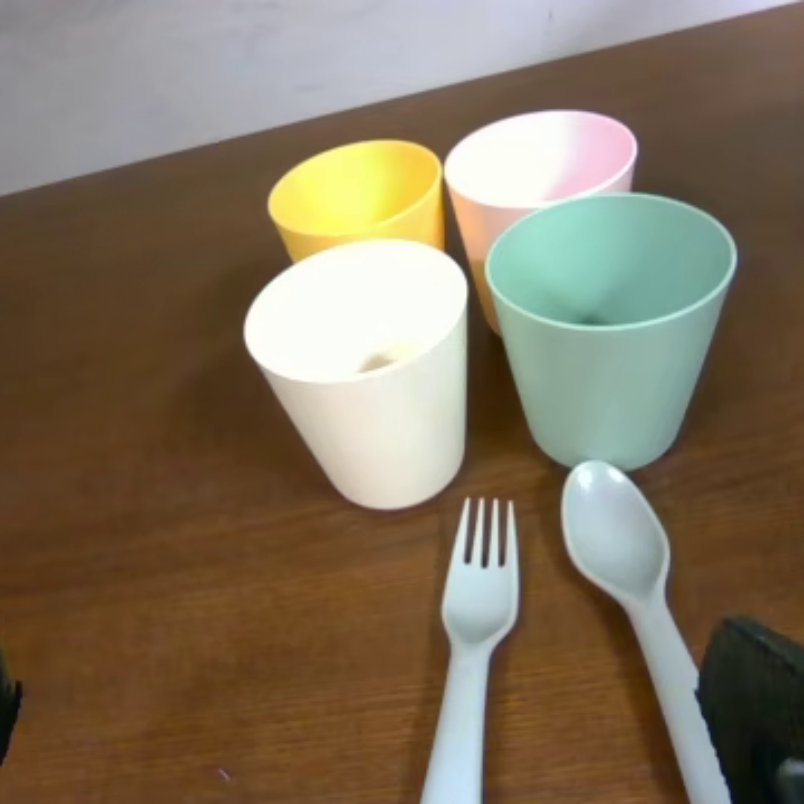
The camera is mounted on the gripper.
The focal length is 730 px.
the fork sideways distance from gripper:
42 mm right.
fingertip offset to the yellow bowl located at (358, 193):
4 mm left, 10 mm up and 284 mm forward.
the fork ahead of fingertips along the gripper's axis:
131 mm.
